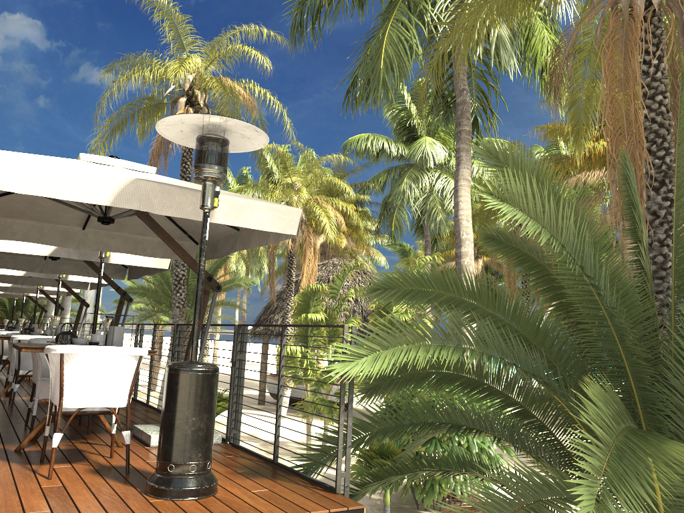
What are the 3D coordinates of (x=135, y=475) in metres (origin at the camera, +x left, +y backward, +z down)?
(1.29, -3.71, 1.44)

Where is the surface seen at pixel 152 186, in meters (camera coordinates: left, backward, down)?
(1.26, -3.94, -0.39)

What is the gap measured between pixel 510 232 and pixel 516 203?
2.38 meters

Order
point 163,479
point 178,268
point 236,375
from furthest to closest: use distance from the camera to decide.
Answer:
point 178,268
point 236,375
point 163,479

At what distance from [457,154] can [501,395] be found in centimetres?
795

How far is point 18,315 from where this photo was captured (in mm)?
30330

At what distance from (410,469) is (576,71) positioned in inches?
288

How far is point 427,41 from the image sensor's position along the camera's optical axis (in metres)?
14.4

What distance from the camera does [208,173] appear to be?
3587 mm

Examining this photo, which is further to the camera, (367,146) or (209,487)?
(367,146)

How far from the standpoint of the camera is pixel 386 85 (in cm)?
1157

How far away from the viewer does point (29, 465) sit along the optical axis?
383cm

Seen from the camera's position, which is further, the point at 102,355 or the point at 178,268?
the point at 178,268

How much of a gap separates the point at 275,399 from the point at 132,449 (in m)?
22.6

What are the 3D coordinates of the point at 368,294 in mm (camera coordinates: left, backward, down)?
(-229, -5141, 426)

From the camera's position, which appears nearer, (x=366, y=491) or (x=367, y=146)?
(x=366, y=491)

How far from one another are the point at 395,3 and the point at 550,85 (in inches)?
248

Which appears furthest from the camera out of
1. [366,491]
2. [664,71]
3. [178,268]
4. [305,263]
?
[305,263]

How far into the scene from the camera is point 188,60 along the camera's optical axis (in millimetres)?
17044

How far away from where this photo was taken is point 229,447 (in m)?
4.80

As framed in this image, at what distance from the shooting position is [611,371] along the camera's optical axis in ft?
14.2

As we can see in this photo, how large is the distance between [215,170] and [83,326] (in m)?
9.42

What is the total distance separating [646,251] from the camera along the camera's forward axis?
481cm
